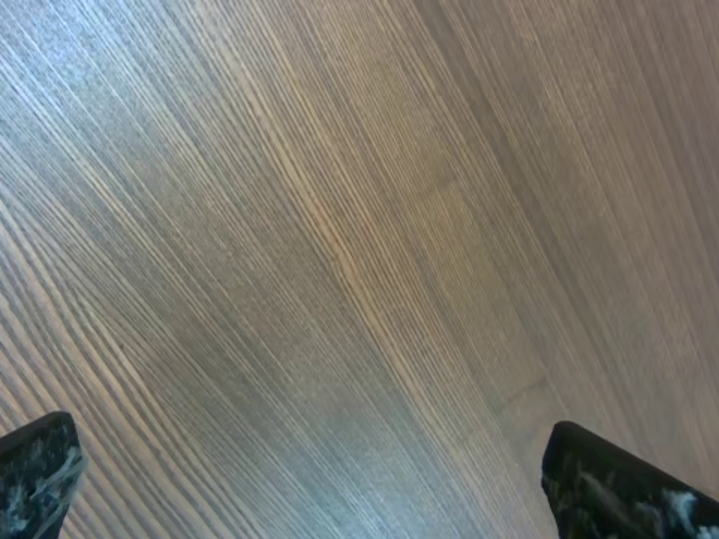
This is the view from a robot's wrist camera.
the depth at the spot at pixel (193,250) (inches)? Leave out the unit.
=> 10.0
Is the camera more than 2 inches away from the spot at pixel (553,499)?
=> yes
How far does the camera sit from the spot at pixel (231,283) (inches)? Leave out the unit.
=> 10.4
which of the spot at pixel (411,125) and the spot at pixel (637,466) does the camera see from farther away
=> spot at pixel (411,125)
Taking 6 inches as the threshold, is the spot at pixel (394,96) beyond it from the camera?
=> yes
